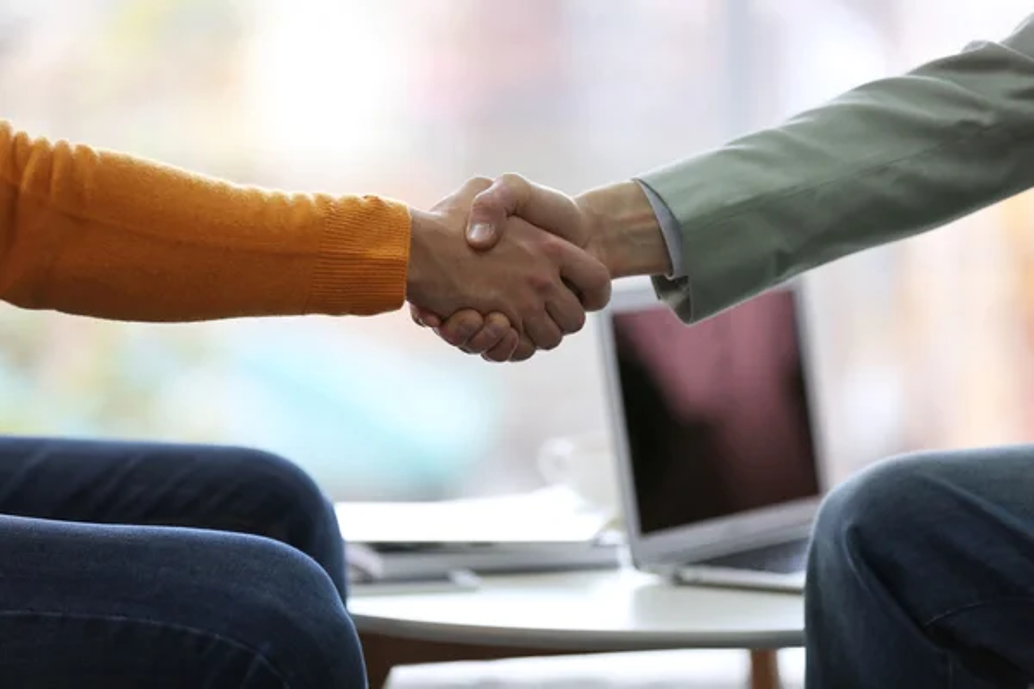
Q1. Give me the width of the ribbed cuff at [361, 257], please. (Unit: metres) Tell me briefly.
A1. 0.08 meters, roughly.

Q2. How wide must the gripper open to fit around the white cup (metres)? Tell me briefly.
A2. Looks like 0.08 meters.

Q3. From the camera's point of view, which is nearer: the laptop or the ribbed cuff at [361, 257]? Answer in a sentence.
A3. It looks like the ribbed cuff is nearer.

